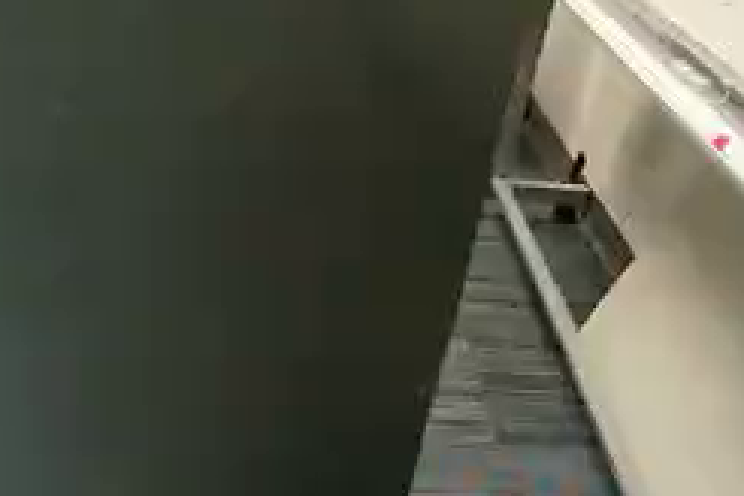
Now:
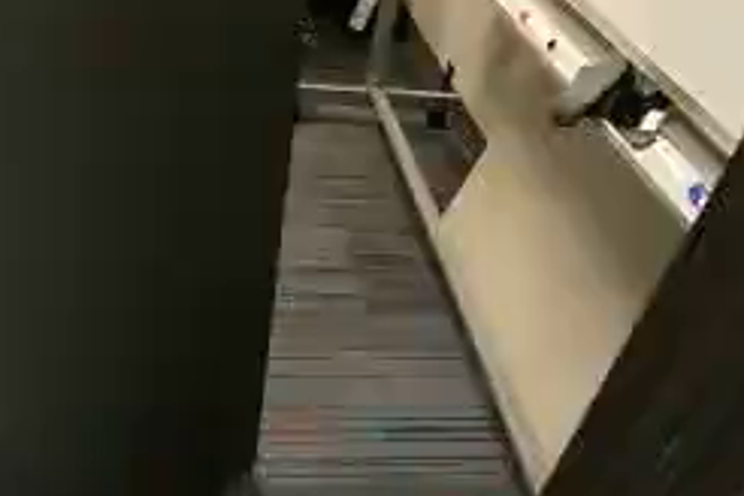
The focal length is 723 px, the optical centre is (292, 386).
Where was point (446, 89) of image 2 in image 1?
[575, 180]
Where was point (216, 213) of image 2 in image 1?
[355, 403]
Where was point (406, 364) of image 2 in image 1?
out of view
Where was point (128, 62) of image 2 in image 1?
[270, 258]
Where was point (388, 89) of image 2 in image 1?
[513, 180]
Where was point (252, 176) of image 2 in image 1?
[402, 358]
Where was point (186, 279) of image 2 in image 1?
[313, 476]
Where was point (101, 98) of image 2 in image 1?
[233, 302]
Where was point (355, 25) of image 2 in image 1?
hidden
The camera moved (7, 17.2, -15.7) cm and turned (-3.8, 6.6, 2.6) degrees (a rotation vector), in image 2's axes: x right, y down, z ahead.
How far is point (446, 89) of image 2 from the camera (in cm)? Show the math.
Match in image 1: (575, 180)
Lens distortion: small
Corrected for the turn = (575, 180) rotated by (3.8, -6.6, -2.6) degrees = (477, 125)
Disparity in y = 125 − 89 = 36 px
Pixels from centre = 125 − 386 = -261 px
Depth = (focal length × move down − pixels from centre × move ahead) / disparity = (723 × 17.2 − (-261) × (-15.7)) / 36 = (12435.6 − 4097.7) / 36 = 8337.9 / 36 = 231.6 cm
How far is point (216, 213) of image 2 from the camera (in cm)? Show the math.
Match in image 1: (355, 403)
Lens distortion: small
Corrected for the turn = (355, 403) rotated by (3.8, -6.6, -2.6) degrees = (271, 354)
Disparity in y = 354 − 213 = 141 px
Pixels from centre = 354 − 386 = -32 px
Depth = (focal length × move down − pixels from centre × move ahead) / disparity = (723 × 17.2 − (-32) × (-15.7)) / 141 = (12435.6 − 502.4) / 141 = 11933.2 / 141 = 84.6 cm
